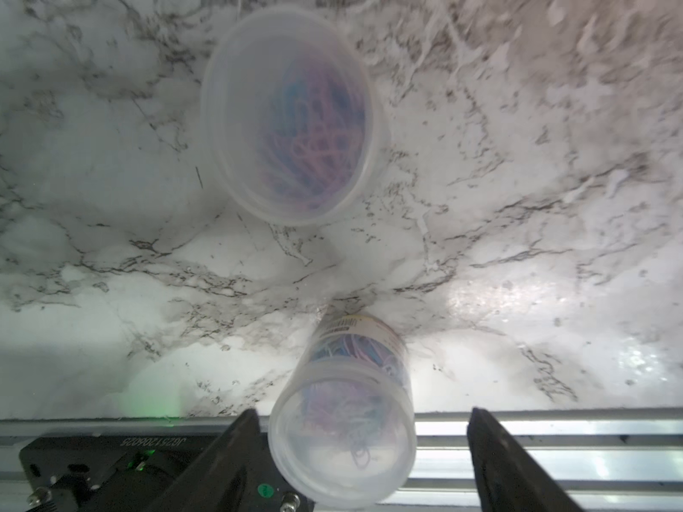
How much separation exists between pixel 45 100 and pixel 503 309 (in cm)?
24.8

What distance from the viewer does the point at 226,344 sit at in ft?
0.559

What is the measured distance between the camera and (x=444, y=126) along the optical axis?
12.5 cm

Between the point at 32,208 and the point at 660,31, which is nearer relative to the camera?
the point at 660,31

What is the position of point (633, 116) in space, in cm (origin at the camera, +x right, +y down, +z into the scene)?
(12.1, -5.4, 11.1)

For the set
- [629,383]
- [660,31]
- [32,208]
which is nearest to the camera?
[660,31]

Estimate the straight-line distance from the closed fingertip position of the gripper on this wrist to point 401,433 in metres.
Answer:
0.018

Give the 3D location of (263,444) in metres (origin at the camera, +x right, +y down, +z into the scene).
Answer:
(-0.046, 0.106, 0.173)

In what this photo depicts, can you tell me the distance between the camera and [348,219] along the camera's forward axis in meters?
0.142

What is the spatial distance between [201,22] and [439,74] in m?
0.107

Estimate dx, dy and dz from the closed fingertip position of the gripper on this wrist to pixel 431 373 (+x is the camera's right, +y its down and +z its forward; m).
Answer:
(0.043, 0.008, 0.059)

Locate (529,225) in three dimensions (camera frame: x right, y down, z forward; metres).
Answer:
(0.088, -0.013, 0.128)

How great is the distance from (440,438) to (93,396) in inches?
8.74

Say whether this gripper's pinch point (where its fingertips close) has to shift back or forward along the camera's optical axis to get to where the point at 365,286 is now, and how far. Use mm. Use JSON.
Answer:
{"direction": "forward", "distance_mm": 54}

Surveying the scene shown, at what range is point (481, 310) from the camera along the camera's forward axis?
0.141 metres

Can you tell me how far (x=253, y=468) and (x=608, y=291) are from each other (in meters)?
0.213

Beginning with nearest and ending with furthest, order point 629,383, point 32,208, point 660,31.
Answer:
point 660,31, point 629,383, point 32,208

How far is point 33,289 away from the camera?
0.183 metres

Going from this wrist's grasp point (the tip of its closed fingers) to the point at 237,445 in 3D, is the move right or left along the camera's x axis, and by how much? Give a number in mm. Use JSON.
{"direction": "left", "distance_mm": 40}

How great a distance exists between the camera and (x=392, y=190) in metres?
0.135

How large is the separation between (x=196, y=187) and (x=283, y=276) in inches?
2.38

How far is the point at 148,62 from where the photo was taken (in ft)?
0.462

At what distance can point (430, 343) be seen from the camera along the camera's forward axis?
0.149 metres

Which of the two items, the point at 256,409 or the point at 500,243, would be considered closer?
the point at 500,243

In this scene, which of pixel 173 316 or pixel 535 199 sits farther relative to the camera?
pixel 173 316

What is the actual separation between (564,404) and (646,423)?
0.140 ft

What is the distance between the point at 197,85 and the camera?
0.139 m
